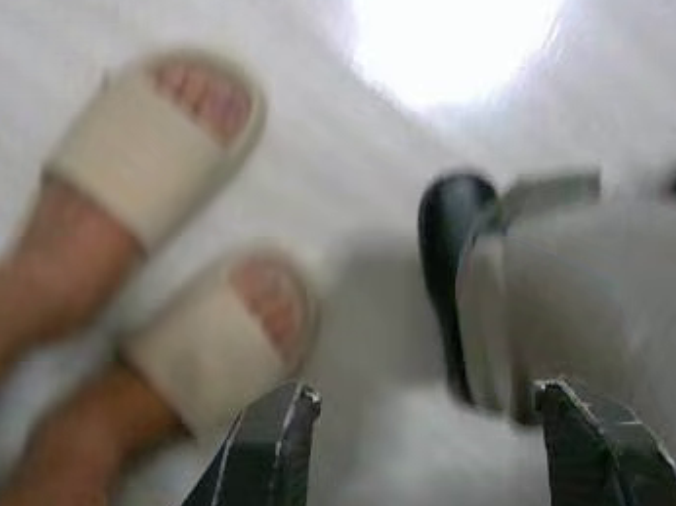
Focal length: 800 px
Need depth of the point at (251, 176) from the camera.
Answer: 24.8 in
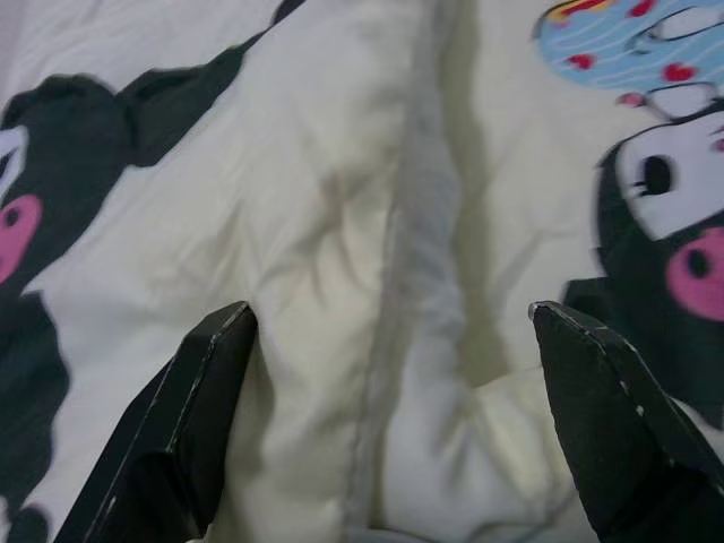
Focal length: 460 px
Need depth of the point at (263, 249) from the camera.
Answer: 4.4 in
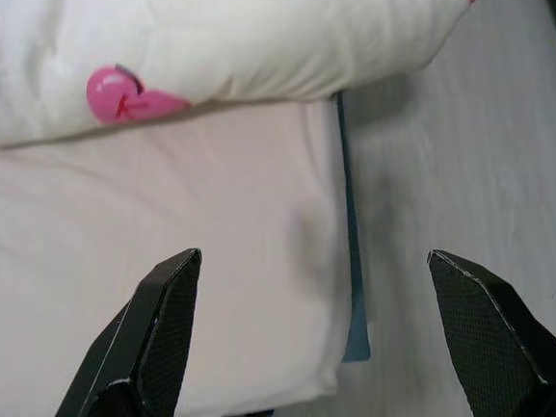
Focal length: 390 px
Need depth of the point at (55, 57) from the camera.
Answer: 11.1 in
